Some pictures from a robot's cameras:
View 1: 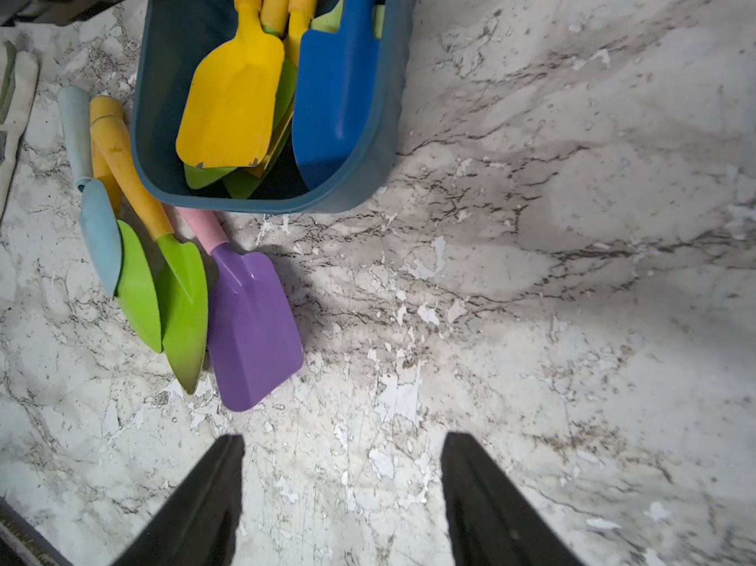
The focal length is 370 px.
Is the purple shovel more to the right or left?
left
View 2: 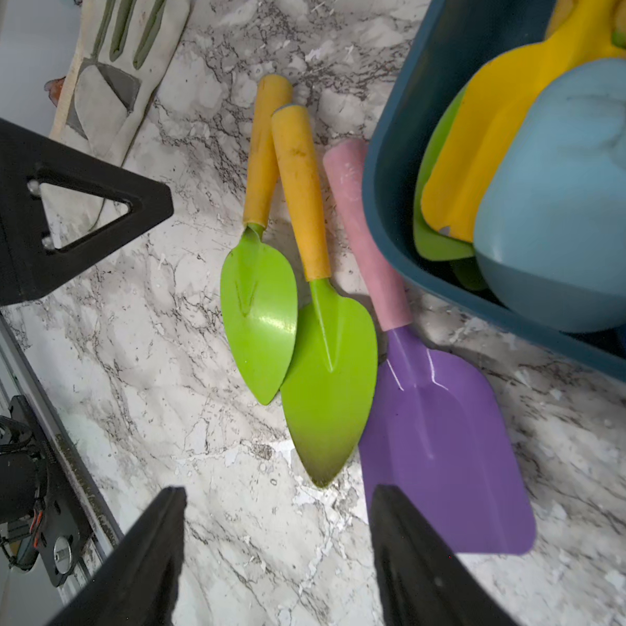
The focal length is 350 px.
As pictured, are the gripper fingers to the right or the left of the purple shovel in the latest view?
left
